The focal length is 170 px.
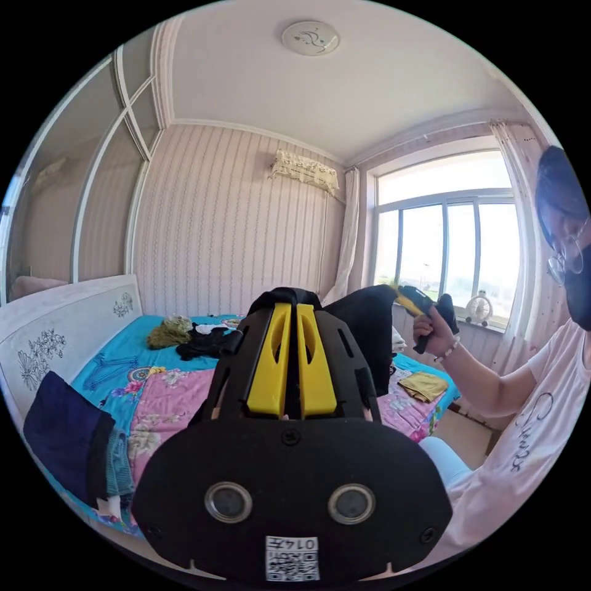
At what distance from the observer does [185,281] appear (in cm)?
180.1

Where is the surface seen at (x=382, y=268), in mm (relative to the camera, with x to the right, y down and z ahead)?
(1256, -506, 2370)

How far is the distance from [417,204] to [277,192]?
1.854m

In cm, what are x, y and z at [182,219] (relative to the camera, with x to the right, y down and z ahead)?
(-136.5, -97.4, 163.7)

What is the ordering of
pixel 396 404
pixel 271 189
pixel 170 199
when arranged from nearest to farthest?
pixel 396 404 < pixel 170 199 < pixel 271 189

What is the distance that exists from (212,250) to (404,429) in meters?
2.309

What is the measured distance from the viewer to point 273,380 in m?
0.070

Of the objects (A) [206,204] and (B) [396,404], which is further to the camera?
(A) [206,204]

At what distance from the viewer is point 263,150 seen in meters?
1.837

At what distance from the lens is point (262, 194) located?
199.6 centimetres

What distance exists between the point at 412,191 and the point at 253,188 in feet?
6.973

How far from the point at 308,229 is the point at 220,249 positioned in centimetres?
125.3

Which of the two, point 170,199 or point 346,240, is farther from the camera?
point 346,240

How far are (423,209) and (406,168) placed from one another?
688 millimetres

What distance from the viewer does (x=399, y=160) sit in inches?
64.06

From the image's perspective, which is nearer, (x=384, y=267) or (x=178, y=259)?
(x=178, y=259)

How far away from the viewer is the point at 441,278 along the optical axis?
5.105 feet

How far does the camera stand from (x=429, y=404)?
25.39 inches

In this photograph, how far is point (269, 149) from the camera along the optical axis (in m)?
1.864

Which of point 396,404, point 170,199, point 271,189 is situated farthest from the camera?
point 271,189

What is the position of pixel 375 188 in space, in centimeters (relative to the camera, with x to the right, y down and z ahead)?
(126.4, -184.4, 229.6)

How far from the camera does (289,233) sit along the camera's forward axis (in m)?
2.272

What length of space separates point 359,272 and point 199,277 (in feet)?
7.183
